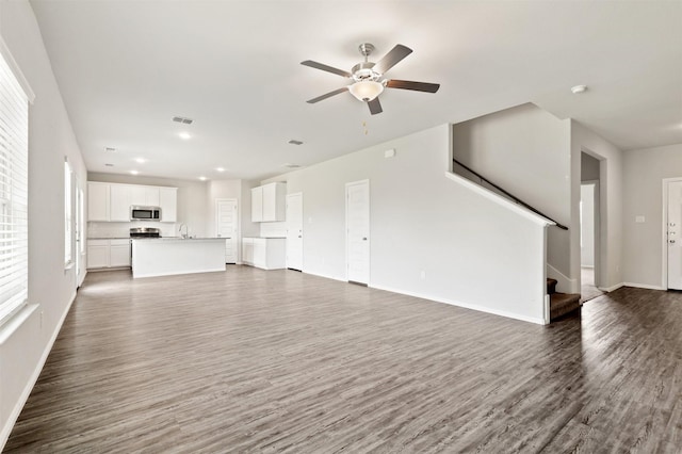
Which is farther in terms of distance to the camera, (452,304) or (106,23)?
(452,304)

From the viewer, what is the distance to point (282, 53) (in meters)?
3.04

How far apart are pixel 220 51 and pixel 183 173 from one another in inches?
286

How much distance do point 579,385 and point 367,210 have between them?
4539 mm

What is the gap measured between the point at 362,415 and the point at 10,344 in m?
2.11

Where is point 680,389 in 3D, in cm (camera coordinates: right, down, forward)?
(248, 119, 245)

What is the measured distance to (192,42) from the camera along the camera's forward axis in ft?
9.34

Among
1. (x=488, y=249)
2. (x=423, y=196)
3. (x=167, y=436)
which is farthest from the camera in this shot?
(x=423, y=196)

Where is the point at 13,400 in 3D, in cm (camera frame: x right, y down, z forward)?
(-195, 103, 199)

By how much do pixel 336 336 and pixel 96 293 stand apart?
16.0 feet

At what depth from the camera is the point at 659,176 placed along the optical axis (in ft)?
20.5

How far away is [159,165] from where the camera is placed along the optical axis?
833 cm

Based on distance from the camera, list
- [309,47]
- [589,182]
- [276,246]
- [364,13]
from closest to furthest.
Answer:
[364,13], [309,47], [589,182], [276,246]

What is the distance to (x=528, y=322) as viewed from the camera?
414cm

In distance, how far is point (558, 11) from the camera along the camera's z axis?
2443 mm

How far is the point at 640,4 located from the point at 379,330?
3.51m

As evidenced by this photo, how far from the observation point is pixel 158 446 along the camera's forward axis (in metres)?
1.78

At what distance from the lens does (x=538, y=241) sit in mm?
4145

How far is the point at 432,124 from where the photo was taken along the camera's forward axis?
16.8ft

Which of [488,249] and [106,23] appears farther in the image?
[488,249]

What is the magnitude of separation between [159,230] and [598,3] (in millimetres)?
11056

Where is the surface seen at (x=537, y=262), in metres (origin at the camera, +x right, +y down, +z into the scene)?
(2.44, 0.44, 4.15)

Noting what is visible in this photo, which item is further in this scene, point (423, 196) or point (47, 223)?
point (423, 196)
